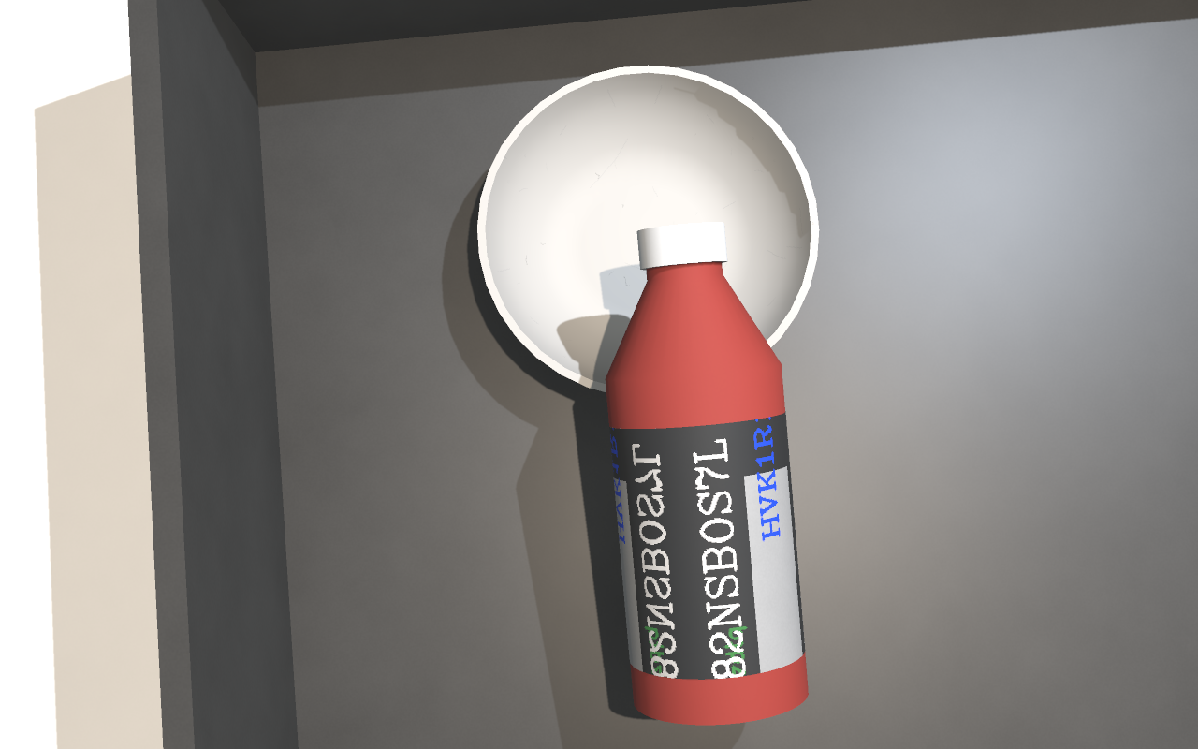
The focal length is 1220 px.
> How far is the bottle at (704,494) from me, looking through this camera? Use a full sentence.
The distance between the lens and the bottle at (704,494) is 0.389 m.
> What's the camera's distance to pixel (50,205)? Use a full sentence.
The camera sees pixel (50,205) at a depth of 0.497 m.
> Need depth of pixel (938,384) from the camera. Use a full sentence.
Pixel (938,384) sits 0.484 m from the camera.
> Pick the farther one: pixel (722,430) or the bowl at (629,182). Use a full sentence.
In this photo, of pixel (722,430) and the bowl at (629,182), the more distant one is the bowl at (629,182).
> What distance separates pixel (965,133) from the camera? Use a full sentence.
From where the picture was taken, pixel (965,133) is about 0.498 m away.
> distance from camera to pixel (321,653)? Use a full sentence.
Relative to the camera, pixel (321,653) sits at a depth of 0.470 m.
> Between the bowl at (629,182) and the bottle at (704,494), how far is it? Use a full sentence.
Taking depth into account, the bottle at (704,494) and the bowl at (629,182) are 0.156 m apart.
